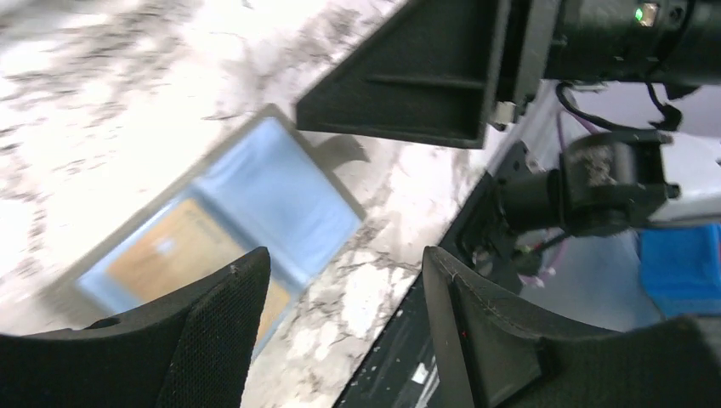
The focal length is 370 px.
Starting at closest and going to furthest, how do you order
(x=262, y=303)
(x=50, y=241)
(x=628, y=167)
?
(x=262, y=303) → (x=50, y=241) → (x=628, y=167)

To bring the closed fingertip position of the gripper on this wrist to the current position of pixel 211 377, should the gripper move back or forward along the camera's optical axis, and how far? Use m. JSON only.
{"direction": "back", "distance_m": 0.060}

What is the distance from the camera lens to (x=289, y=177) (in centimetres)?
25.3

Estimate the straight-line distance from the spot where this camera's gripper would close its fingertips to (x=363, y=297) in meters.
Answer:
0.140

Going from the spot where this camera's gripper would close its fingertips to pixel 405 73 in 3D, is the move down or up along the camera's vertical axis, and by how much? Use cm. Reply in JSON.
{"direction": "up", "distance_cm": 7.3}

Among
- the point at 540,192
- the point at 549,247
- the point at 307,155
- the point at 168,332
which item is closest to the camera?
the point at 168,332

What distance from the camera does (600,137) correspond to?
1.052 feet

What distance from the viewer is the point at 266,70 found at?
0.847 feet

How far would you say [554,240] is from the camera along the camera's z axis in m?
0.424

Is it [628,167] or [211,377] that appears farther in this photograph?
[628,167]

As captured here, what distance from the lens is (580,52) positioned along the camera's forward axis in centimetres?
15.4

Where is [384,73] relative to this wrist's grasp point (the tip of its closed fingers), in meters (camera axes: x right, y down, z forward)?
(0.016, -0.073, 0.001)

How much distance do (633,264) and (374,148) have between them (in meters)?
0.642

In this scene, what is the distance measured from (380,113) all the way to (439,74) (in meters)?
0.028

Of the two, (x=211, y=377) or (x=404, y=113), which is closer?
(x=211, y=377)

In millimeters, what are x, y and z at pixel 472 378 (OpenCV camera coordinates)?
(26, 40, 87)

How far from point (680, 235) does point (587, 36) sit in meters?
0.726

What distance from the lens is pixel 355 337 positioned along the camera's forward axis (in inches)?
10.62

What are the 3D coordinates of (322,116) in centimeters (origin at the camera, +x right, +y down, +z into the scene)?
(-1.8, -4.0, 15.8)

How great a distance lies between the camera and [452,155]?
38.3 centimetres

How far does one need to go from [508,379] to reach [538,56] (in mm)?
127

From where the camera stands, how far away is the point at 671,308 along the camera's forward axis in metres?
0.694

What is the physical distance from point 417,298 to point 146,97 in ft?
0.806

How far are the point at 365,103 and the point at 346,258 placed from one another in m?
0.147

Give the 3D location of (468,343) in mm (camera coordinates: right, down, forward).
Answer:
(25, 33, 89)

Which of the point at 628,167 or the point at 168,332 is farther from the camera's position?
the point at 628,167

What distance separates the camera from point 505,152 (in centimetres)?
45.2
